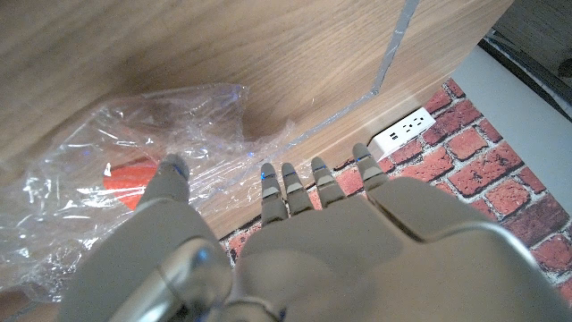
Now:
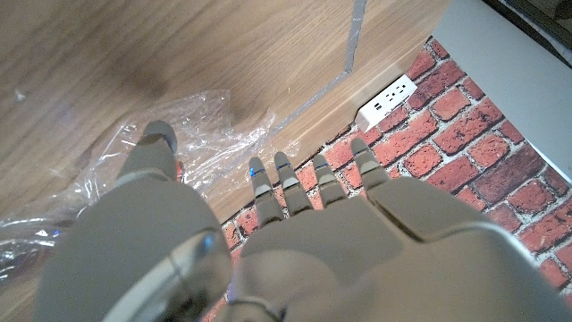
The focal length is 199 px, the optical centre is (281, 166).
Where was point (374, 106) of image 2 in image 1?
[389, 136]
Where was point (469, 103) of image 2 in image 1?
[486, 144]
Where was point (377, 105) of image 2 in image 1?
[393, 135]
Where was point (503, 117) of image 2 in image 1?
[522, 163]
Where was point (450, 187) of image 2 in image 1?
hidden
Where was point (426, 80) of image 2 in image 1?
[442, 116]
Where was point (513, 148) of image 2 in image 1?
[534, 197]
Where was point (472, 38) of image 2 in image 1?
[477, 85]
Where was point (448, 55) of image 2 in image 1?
[464, 95]
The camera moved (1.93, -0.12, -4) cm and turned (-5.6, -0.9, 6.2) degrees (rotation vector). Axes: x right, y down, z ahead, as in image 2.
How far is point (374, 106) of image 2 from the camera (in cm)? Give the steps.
Same point in image 1: (389, 136)
Lens distortion: small
Corrected for the turn = (389, 136) rotated by (5.6, 0.9, -6.2) degrees = (391, 103)
Shift in x = 391 - 374 = 17 px
Pixels from centre = 391 - 281 = 110 px
Depth = (focal length × move right - pixels from centre × move ahead) / shift = (199 × 1.93 - 110 × (-4)) / 17 = (384.07 - (-440)) / 17 = 824.07 / 17 = 48.5 cm
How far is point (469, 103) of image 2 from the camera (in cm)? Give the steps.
Same point in image 1: (486, 144)
Lens distortion: small
Corrected for the turn = (486, 144) rotated by (5.6, 0.9, -6.2) degrees = (492, 100)
Shift in x = 492 - 469 = 23 px
Pixels from centre = 492 - 281 = 211 px
Depth = (focal length × move right - pixels from centre × move ahead) / shift = (199 × 1.93 - 211 × (-4)) / 23 = (384.07 - (-844)) / 23 = 1228.07 / 23 = 53.4 cm
